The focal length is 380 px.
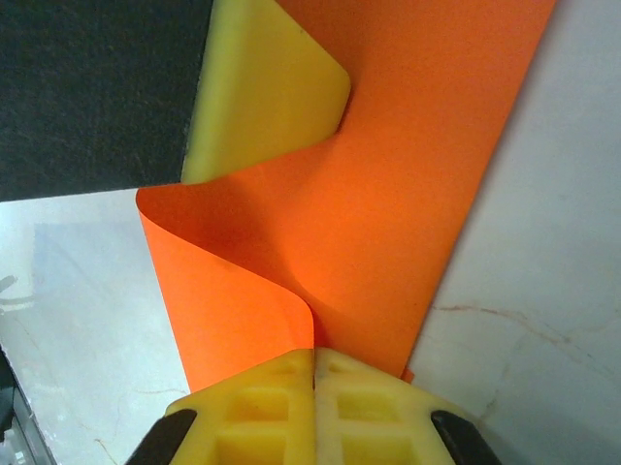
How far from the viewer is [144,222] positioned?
0.457ft

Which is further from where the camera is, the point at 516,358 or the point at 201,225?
the point at 201,225

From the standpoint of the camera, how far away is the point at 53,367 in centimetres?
24.1

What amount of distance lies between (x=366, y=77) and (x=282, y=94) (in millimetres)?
25

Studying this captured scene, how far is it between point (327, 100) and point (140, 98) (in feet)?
0.12

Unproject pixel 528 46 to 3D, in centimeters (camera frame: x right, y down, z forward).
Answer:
(3.7, -3.1, 6.3)

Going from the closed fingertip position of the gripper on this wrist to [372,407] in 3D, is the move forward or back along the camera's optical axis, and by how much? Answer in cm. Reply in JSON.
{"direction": "back", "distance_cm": 2.2}

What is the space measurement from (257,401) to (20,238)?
0.927 ft

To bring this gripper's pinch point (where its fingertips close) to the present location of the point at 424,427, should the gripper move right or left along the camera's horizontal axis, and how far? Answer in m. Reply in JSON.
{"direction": "right", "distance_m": 0.017}

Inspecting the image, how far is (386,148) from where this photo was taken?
0.268 ft

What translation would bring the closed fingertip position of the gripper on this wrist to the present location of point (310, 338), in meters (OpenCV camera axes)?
(-0.001, -0.006, 0.004)

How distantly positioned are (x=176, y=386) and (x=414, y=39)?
0.458 feet

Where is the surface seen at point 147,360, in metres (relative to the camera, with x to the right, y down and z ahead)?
(-0.068, 0.054, 0.159)

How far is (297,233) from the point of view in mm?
99

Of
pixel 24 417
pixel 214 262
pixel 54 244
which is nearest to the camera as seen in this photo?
pixel 214 262

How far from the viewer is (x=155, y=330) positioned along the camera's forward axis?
152 mm

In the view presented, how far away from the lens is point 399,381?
0.07 m

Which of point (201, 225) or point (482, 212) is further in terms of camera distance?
point (201, 225)

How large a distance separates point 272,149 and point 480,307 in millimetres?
50

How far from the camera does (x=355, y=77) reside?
3.33 inches

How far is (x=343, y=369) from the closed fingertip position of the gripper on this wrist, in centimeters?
1.6

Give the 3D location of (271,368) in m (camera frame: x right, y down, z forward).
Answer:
(-0.008, 0.028, 0.079)

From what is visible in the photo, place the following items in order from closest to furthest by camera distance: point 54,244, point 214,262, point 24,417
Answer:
point 214,262 < point 54,244 < point 24,417

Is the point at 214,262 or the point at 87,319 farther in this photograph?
the point at 87,319

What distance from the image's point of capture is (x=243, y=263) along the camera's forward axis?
0.370 feet

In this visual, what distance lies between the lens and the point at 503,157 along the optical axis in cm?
6.8

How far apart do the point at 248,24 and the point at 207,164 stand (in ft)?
0.07
